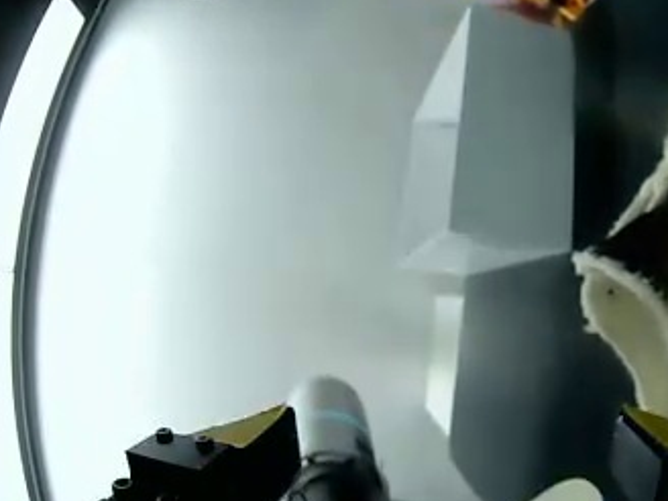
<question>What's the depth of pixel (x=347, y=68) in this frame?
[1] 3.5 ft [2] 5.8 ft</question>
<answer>2</answer>
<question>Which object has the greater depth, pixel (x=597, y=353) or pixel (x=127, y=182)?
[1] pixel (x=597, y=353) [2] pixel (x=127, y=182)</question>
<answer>2</answer>
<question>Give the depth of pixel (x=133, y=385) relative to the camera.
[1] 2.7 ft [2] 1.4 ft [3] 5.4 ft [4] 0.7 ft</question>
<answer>3</answer>
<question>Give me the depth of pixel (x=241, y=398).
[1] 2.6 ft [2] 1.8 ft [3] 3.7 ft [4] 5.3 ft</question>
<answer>4</answer>
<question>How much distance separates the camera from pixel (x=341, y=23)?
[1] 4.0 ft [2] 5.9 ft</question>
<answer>2</answer>
